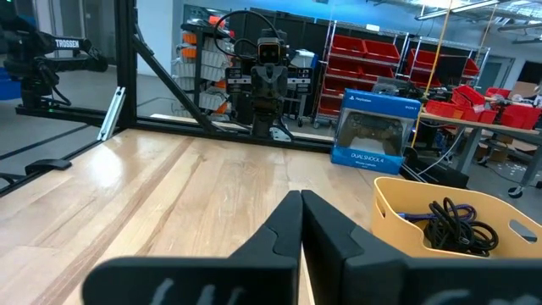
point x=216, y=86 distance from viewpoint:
283 cm
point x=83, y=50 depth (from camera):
83 cm
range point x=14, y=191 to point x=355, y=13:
463 cm
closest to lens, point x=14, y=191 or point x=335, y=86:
point x=14, y=191
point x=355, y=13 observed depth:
413 cm
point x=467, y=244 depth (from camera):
35 cm
